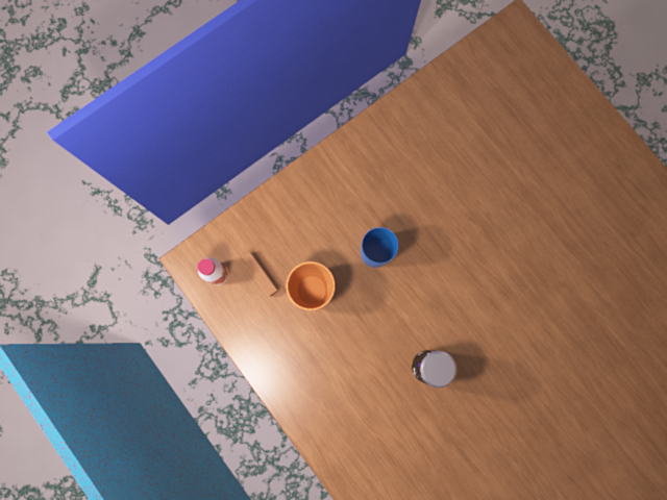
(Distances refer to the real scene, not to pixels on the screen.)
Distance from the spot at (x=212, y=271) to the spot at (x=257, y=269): 4.9 in
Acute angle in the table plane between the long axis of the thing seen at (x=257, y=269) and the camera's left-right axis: 54°
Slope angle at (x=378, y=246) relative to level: 1°
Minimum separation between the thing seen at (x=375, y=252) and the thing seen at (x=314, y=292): 2.9 in
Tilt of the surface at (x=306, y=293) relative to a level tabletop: 0°
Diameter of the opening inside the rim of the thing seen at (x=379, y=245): 2.7 in
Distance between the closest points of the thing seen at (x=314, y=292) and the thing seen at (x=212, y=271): 5.0 in
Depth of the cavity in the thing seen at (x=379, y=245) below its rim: 3.7 in
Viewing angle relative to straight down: 9°
